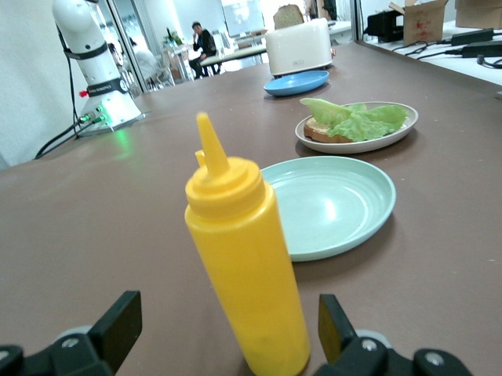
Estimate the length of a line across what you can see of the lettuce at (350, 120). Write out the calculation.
Actual size ~ 14.0 cm
Endpoints: (314, 118), (401, 125)
Size in the image = sqrt((401 - 314)**2 + (125 - 118)**2) = 87 px
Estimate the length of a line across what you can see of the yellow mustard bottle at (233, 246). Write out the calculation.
Actual size ~ 4.3 cm
Endpoints: (200, 255), (283, 235)
Size in the image = sqrt((283 - 200)**2 + (255 - 235)**2) = 85 px
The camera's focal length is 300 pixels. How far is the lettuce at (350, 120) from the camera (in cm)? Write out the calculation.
Depth = focal length * actual size / size in the image = 300 * 14.0 / 87 = 48.3 cm
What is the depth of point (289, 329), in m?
0.178
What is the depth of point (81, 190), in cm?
59.5
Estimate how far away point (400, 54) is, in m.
1.036
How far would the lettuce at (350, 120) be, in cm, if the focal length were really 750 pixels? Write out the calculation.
Depth = focal length * actual size / size in the image = 750 * 14.0 / 87 = 120.7 cm
